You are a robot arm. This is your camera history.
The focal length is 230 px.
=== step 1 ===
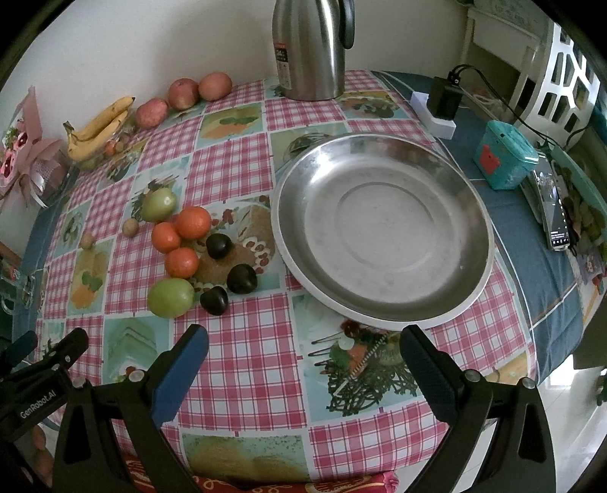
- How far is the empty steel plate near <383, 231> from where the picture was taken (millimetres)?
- about 226 millimeters
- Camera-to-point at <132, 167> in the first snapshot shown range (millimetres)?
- about 318 millimeters
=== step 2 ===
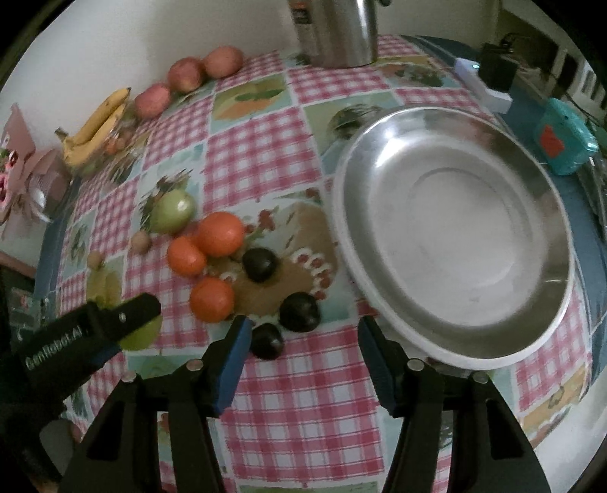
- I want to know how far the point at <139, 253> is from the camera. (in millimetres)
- about 207 millimeters
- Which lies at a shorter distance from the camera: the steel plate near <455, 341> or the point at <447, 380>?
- the point at <447, 380>
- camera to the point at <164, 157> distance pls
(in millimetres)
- about 258 millimeters
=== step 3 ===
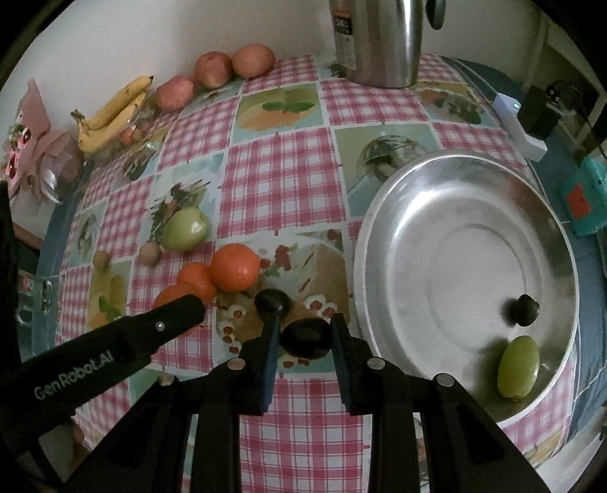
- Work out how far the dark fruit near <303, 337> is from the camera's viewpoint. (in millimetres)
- about 110 millimeters
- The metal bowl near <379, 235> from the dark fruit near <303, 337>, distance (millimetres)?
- about 92 millimeters
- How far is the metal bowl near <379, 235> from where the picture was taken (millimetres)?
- about 159 millimeters
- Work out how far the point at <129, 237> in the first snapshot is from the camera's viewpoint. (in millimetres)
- about 246 millimeters
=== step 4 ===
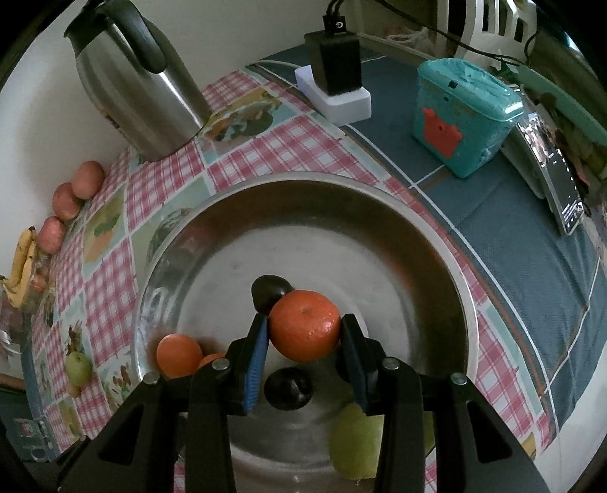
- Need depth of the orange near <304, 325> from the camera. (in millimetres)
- about 108 millimeters
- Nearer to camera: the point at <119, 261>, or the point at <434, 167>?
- the point at <434, 167>
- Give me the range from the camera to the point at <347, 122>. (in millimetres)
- about 198 millimeters
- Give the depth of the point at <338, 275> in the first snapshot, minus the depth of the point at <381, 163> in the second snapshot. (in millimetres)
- 30 millimeters
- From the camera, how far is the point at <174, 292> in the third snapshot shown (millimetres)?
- about 161 millimeters
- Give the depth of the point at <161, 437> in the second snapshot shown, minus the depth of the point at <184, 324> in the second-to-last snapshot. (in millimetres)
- 37 millimeters
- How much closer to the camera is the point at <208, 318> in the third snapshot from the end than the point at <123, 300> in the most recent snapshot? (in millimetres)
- 30 millimeters
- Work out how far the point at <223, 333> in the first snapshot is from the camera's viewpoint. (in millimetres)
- about 196 millimeters
